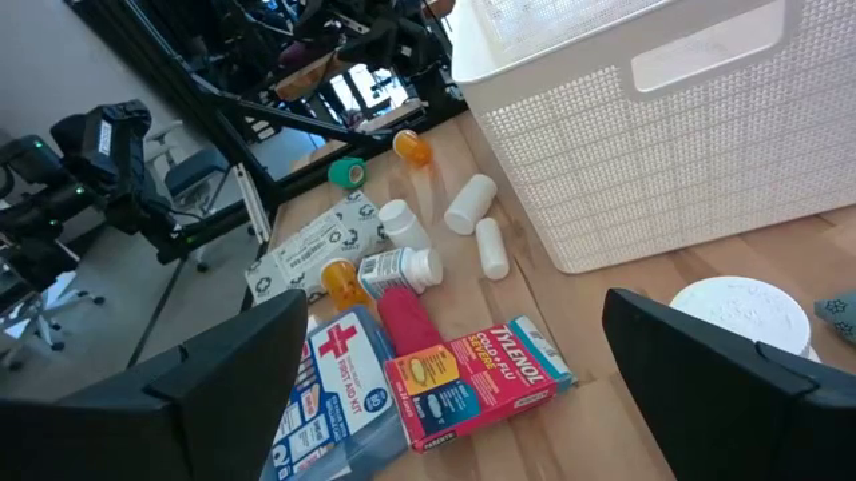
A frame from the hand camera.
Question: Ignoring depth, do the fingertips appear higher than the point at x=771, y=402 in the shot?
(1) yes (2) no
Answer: (1) yes

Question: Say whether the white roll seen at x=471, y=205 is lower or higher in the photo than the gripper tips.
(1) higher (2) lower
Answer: (1) higher

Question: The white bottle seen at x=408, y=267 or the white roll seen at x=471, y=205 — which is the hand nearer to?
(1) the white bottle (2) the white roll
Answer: (1) the white bottle

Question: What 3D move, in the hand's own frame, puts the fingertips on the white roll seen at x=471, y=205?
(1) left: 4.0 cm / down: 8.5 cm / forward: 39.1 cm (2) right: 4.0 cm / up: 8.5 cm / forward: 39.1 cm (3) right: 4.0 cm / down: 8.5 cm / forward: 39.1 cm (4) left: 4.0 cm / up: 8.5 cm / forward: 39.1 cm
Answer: (3) right: 4.0 cm / down: 8.5 cm / forward: 39.1 cm

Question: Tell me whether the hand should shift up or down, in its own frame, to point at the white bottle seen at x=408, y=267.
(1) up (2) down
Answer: (2) down

